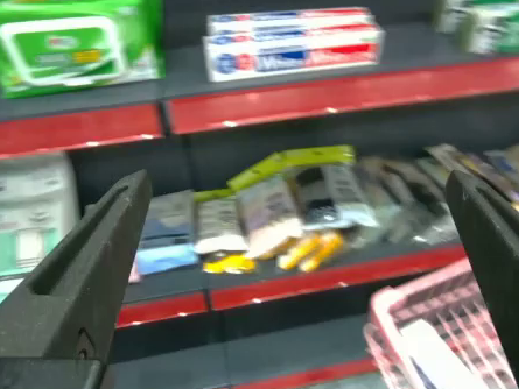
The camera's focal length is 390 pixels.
| length (the long white toothpaste box located at (264, 52)) (centimetres) | 22.4 |
| the long white toothpaste box located at (264, 52) camera depth (centimetres) | 47.3 |
| the long white toothpaste box located at (264, 52) span across (centimetres) | 5.2 |
